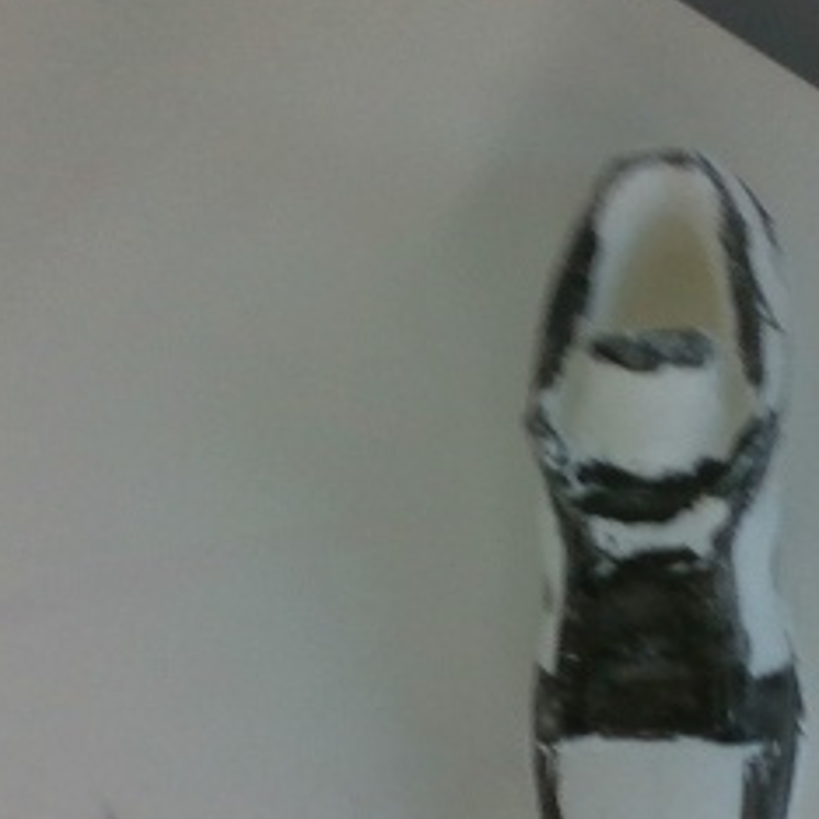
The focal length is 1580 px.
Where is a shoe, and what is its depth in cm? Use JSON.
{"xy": [666, 698], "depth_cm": 30.4}
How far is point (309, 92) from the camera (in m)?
0.390
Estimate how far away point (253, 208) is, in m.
0.388
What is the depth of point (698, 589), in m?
0.299
